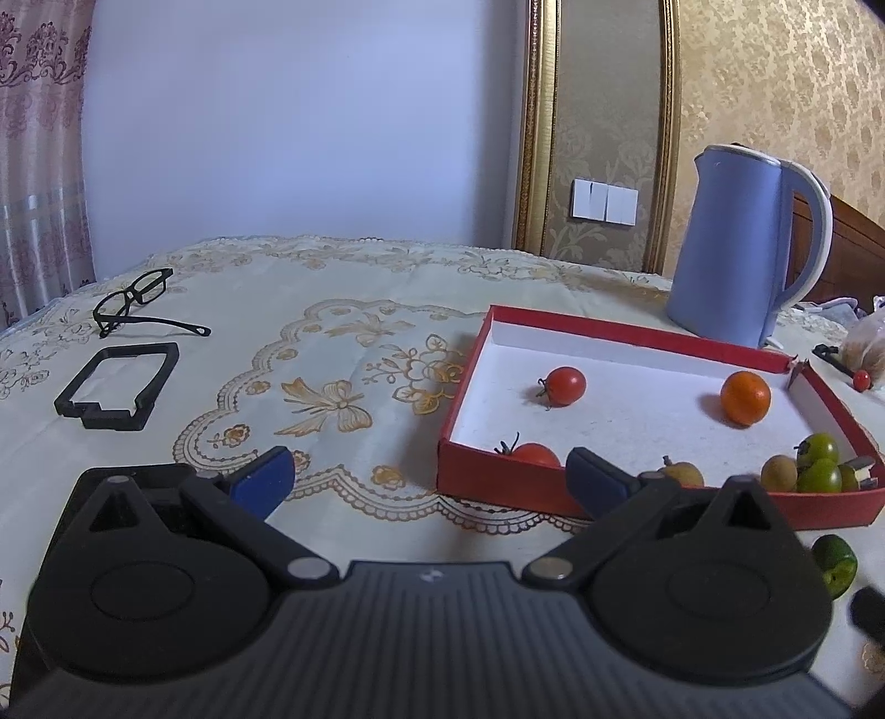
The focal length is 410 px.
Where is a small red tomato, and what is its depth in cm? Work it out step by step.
Pixel: (563, 385)
Edge pixels: (551, 371), (572, 403)
Size in the image = sqrt((572 - 551)^2 + (403 - 371)^2) = 38 px
Real size ≈ 2.5 cm
Distance from the camera = focal length * real size / size in the image = 410 * 2.5 / 38 = 27.0 cm
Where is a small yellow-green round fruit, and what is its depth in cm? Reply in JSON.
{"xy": [683, 468], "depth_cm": 17.1}
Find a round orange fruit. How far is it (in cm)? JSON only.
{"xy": [745, 395], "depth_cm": 23.4}
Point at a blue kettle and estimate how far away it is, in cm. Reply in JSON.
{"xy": [729, 293], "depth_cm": 36.6}
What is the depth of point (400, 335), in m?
0.354
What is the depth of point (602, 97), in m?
0.748
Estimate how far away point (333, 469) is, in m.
0.202
